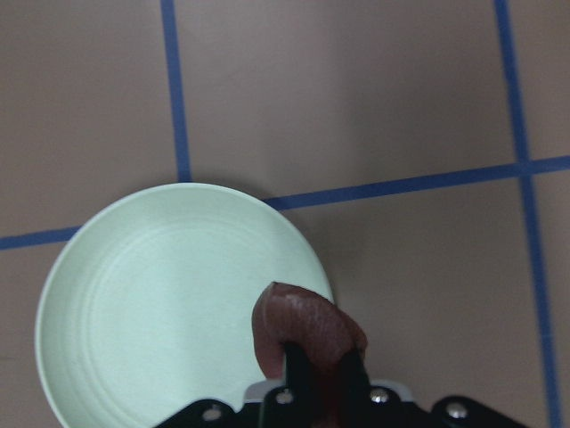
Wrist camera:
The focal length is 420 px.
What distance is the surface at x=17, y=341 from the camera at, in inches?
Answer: approx. 12.7 inches
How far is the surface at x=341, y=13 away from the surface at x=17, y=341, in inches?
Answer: approx. 13.9 inches
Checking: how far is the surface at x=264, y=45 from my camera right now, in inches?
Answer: approx. 12.4 inches
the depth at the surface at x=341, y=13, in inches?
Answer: approx. 12.3 inches
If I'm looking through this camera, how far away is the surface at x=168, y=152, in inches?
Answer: approx. 12.5 inches
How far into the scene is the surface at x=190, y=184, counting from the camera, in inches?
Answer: approx. 11.7 inches
